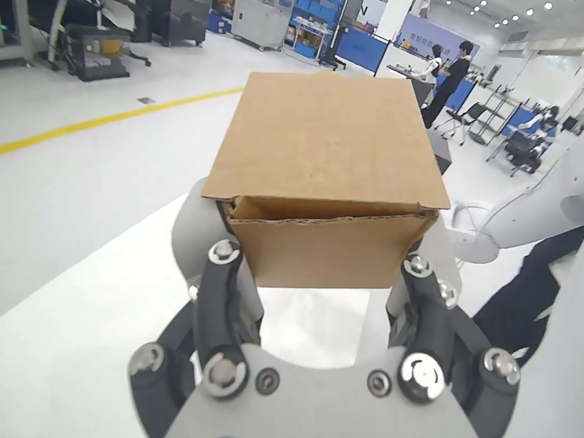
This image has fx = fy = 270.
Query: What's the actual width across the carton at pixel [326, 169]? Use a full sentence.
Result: Measured across, the carton at pixel [326, 169] comes to 84 mm.
